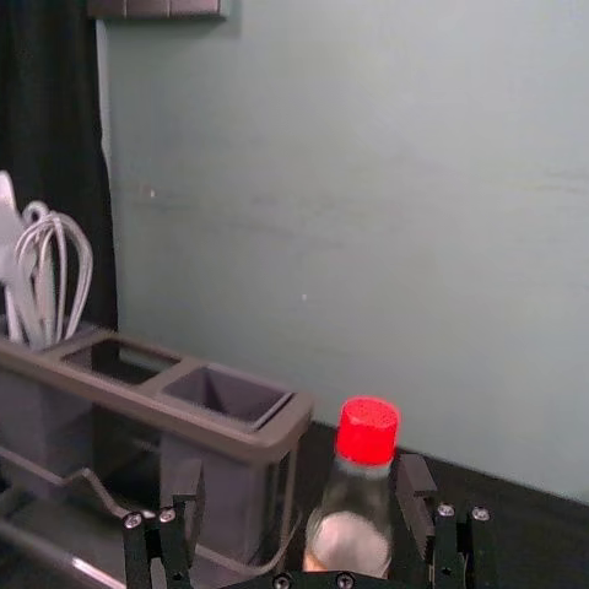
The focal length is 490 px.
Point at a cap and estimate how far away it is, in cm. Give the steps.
Position in the image: (371, 417)
Edges: (361, 464), (374, 398)
Span in pixels = √((374 − 361)² + (464 − 398)²) = 67 px
Real span ≈ 3.4 cm
Distance = focal length × real span ÷ span in pixels = 490 × 3.4 ÷ 67 = 24.9 cm
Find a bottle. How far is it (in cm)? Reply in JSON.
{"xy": [349, 528], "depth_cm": 25.0}
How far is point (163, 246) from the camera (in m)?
0.942
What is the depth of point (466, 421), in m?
0.784
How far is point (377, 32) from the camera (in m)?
0.688
